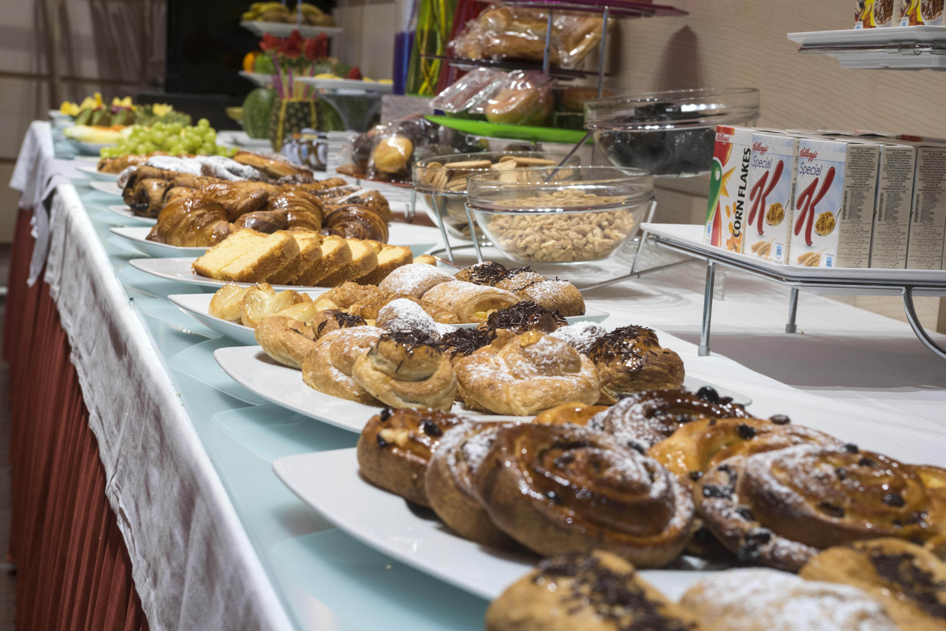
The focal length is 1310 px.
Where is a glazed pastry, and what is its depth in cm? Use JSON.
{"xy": [583, 495], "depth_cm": 73.2}
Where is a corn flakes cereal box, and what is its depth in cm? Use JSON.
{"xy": [771, 196], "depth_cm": 111.3}
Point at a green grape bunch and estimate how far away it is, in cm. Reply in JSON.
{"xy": [168, 141], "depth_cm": 219.6}
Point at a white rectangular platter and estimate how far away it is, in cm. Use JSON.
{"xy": [334, 407], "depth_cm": 91.8}
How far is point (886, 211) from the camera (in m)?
1.093
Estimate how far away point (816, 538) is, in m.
0.736
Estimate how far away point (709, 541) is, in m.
0.759
